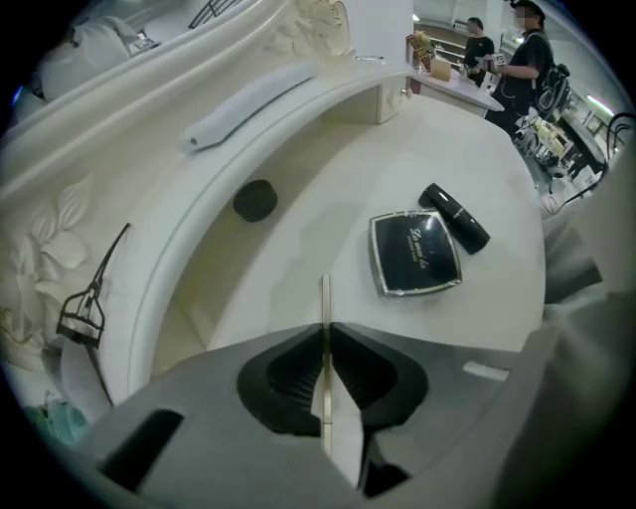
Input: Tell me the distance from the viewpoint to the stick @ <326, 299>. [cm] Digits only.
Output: 12
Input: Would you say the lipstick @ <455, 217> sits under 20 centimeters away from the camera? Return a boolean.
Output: True
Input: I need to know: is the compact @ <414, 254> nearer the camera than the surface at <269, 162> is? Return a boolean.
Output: True
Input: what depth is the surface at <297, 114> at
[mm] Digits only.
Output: 72
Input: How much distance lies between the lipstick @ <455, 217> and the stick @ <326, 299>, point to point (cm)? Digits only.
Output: 13
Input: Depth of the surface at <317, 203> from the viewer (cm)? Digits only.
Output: 15
